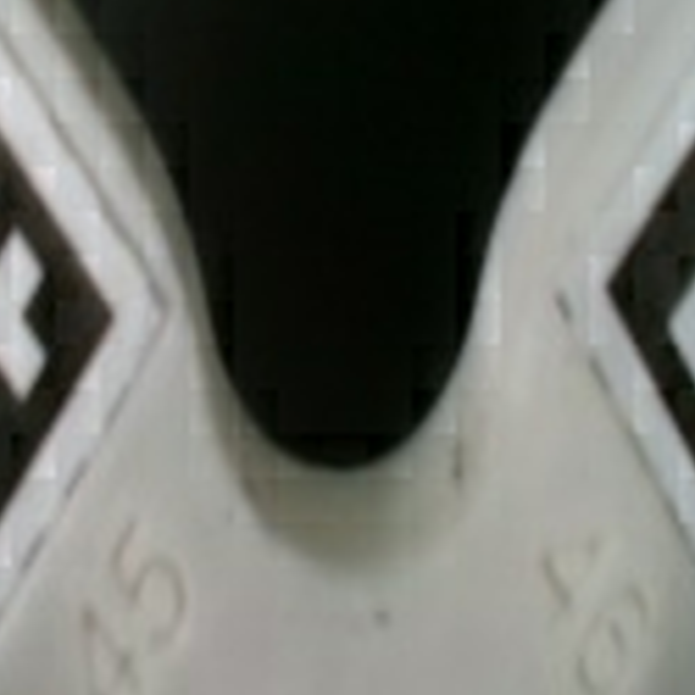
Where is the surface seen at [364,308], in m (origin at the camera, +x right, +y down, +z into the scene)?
(0.002, -0.003, 0.112)

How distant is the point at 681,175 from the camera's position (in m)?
0.07

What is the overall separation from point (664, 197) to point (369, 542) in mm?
27

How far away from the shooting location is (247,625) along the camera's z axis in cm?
7.0

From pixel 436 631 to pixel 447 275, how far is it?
0.148ft

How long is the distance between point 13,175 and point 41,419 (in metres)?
0.01

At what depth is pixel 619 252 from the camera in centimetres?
6.7

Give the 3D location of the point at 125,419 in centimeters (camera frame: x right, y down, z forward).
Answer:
(-1.7, 0.3, 6.5)

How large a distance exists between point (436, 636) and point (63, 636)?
30mm

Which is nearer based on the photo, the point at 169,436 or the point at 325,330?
the point at 169,436

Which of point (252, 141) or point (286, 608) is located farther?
point (252, 141)

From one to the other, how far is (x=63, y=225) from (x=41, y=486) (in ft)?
0.04

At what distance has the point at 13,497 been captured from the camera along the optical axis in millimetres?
65

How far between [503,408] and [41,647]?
0.04m

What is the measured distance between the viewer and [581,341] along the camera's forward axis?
6.8cm

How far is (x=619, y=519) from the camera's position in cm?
7.1

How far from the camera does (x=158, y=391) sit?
2.55 inches

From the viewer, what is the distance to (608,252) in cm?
6.7

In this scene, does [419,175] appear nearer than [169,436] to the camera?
No

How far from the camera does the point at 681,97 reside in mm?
65

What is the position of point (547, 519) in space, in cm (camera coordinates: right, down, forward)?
(1.6, 0.8, 7.1)
